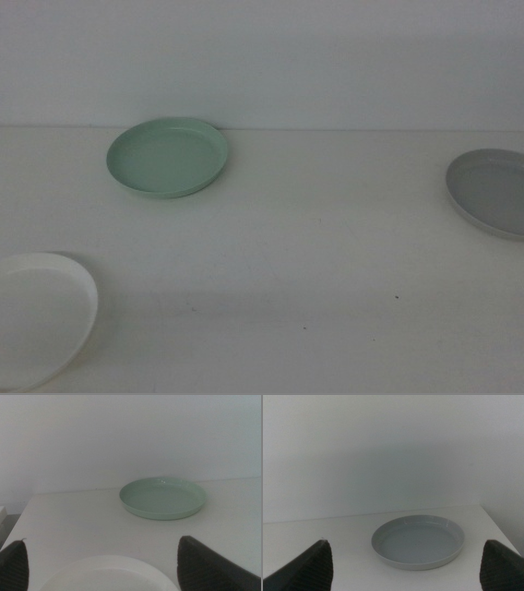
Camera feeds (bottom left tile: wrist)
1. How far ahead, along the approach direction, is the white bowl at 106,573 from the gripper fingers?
19.8 centimeters.
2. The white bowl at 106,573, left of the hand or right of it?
Confirmed: right.
